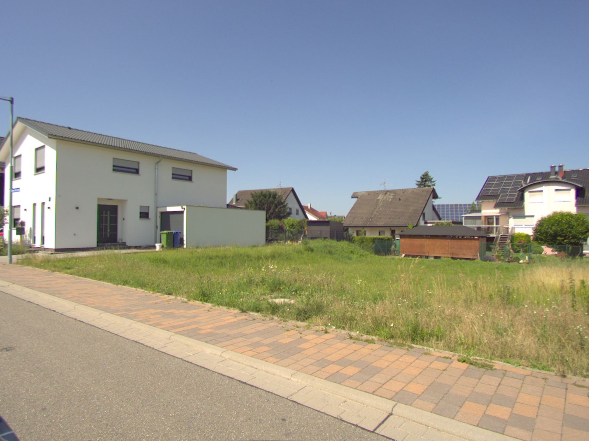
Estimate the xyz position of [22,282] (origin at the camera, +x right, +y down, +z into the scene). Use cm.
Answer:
(-728, 162, 933)

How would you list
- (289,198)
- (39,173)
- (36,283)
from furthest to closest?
(289,198)
(39,173)
(36,283)

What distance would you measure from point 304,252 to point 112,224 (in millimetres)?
13018

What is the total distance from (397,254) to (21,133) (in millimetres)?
32774

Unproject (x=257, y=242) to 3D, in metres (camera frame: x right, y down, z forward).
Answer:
(-2.61, 1.47, 25.50)

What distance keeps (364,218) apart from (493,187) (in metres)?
17.7

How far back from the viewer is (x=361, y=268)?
25.7m

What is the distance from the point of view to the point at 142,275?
11158 mm

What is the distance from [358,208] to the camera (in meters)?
61.7

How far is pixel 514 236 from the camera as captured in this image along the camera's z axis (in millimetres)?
43968

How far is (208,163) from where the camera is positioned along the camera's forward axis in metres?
26.0

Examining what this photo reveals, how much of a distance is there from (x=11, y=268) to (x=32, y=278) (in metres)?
3.43

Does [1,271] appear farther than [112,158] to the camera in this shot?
No

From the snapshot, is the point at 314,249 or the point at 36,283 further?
the point at 314,249

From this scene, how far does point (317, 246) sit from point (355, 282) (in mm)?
10408

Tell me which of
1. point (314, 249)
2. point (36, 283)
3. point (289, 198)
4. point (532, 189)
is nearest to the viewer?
point (36, 283)

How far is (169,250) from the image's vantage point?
19.8m

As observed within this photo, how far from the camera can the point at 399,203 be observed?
5817 centimetres

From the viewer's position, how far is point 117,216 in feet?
69.8

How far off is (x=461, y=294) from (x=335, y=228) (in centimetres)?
2062

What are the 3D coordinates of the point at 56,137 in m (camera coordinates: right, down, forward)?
(-11.79, -3.99, 17.40)

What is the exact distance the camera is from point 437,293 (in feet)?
50.8

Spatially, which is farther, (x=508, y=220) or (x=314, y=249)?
(x=508, y=220)
